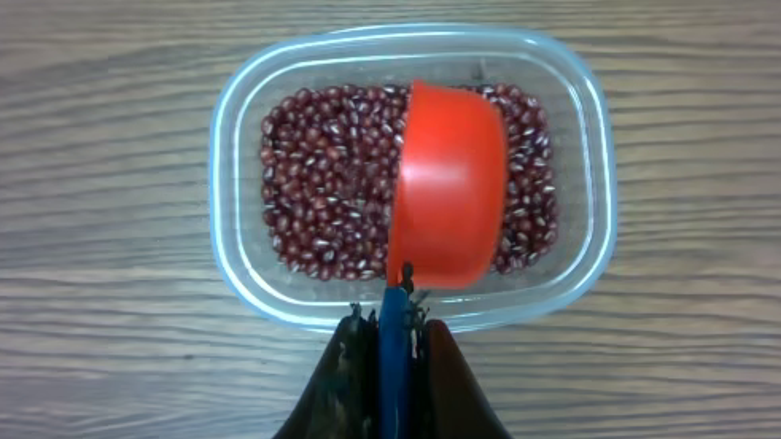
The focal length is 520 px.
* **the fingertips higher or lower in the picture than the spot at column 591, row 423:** higher
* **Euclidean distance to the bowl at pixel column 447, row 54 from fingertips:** 14 cm
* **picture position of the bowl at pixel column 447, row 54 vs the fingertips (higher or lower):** higher
